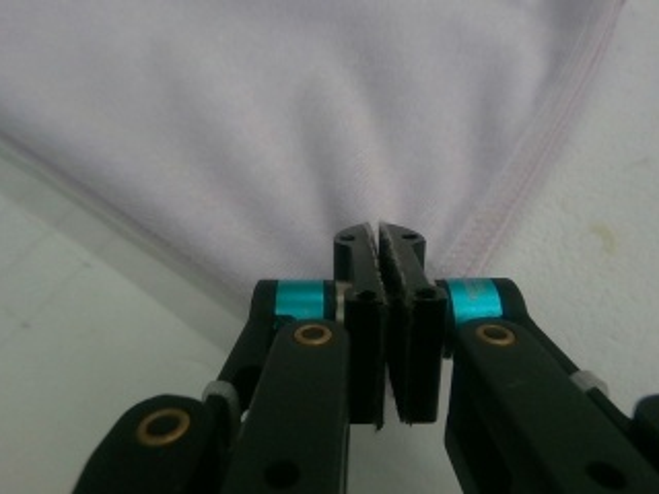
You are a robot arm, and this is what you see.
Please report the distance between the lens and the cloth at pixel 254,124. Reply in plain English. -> Depth: 16.0 cm.
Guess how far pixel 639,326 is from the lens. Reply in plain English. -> I'd say 11.9 cm.
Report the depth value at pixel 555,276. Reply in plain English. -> Roughly 12.7 cm.
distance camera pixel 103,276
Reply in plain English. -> Maybe 13.6 cm.
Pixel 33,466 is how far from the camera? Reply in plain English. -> Depth: 11.2 cm.
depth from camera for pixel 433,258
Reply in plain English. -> Somewhere near 13.1 cm.
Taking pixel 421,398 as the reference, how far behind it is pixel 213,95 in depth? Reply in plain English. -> 8.8 cm more distance.
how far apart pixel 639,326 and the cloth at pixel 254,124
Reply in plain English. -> About 13.4 cm.
